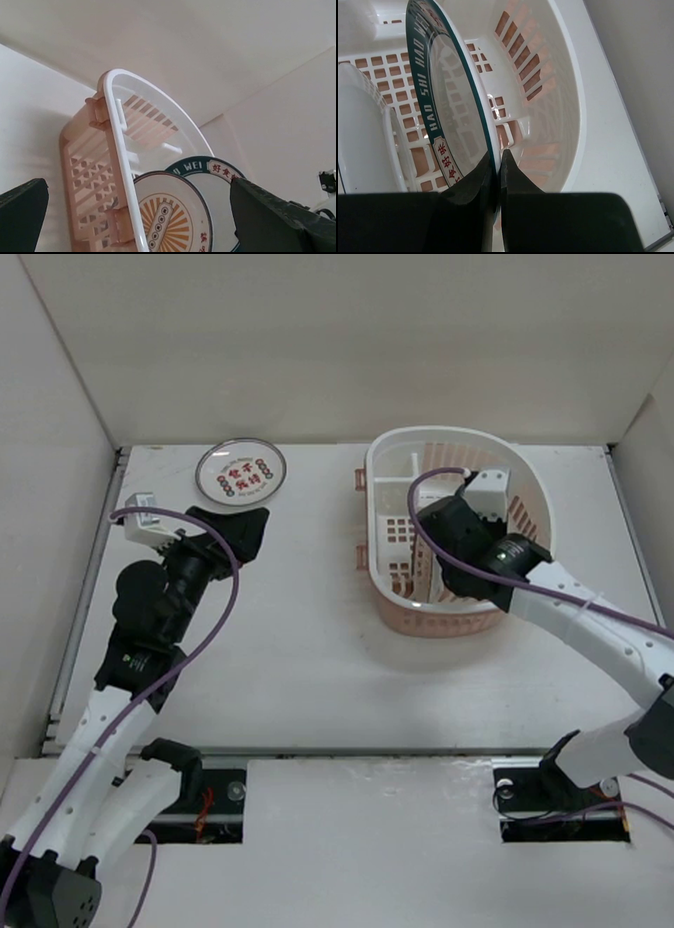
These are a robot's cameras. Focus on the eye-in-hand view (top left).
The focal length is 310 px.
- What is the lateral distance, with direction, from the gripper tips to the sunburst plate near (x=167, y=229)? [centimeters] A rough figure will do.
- Something like 3 centimeters to the right.
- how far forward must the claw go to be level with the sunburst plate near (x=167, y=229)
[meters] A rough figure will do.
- 0.12 meters in the pointing direction.
